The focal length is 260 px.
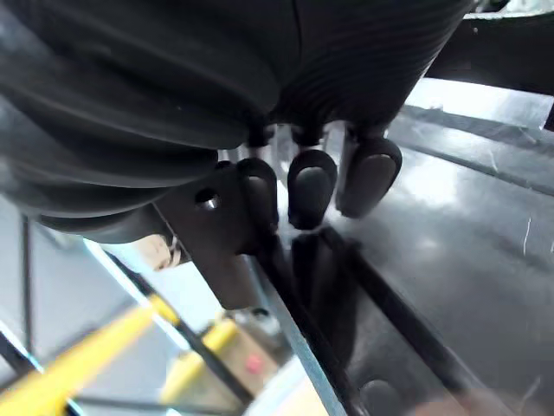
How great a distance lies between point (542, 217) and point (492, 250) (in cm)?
3.3

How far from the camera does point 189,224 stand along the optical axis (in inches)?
3.15

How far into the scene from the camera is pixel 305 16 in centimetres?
4.9

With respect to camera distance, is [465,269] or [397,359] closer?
[397,359]

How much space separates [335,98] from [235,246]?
2.26 inches

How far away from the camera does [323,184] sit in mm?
92

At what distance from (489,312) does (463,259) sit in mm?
31

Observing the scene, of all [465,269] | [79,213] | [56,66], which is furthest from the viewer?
[465,269]

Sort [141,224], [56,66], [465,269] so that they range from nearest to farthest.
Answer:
[56,66], [141,224], [465,269]

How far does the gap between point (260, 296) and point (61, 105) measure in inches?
3.40

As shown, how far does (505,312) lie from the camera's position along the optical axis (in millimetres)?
116

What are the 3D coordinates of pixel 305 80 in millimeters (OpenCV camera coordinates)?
(8, -34, 64)

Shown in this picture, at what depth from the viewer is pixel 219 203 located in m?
0.081

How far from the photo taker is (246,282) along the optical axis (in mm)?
103

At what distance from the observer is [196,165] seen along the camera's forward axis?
0.062 meters

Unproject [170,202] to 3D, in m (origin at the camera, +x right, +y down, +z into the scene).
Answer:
(-0.028, -0.005, 0.073)

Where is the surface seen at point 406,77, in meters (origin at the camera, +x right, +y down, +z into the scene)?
(0.034, -0.035, 0.065)

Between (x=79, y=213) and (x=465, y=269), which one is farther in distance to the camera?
(x=465, y=269)

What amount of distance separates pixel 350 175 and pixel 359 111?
0.024m

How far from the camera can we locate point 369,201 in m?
0.102

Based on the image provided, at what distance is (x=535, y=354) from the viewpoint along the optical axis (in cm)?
10.2

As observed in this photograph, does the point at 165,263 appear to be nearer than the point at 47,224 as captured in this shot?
No

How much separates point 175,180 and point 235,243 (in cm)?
3.8
